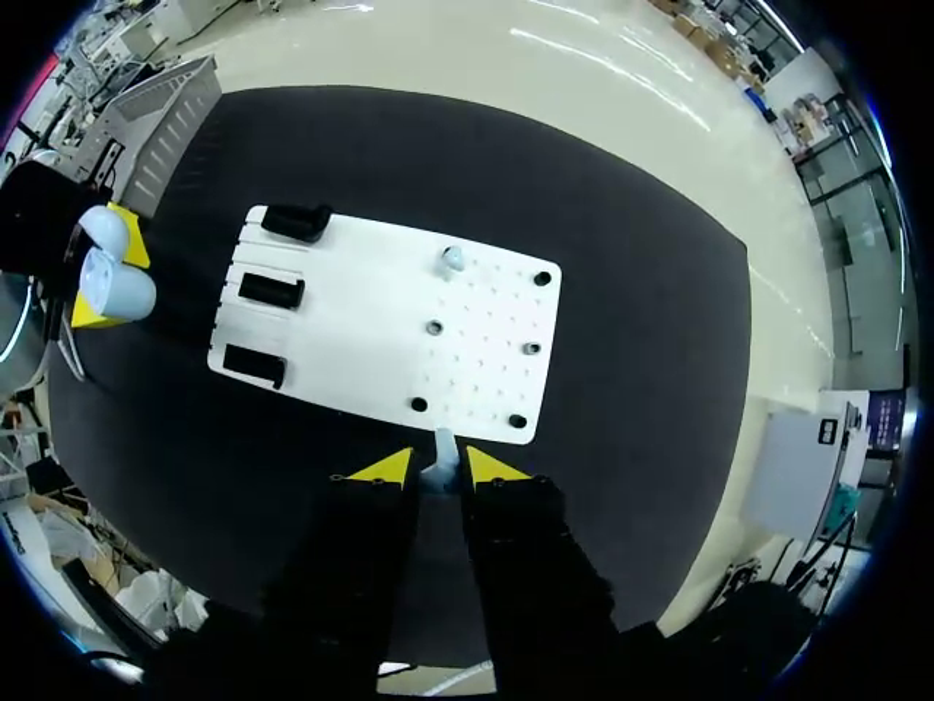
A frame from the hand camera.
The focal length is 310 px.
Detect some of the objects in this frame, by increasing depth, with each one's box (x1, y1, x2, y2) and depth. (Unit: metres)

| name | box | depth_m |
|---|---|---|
| black plastic clip | [239, 273, 305, 310] | 0.205 |
| black plastic clip | [223, 345, 286, 390] | 0.209 |
| black plastic clip | [261, 204, 333, 244] | 0.212 |
| white perforated board | [209, 206, 562, 444] | 0.241 |

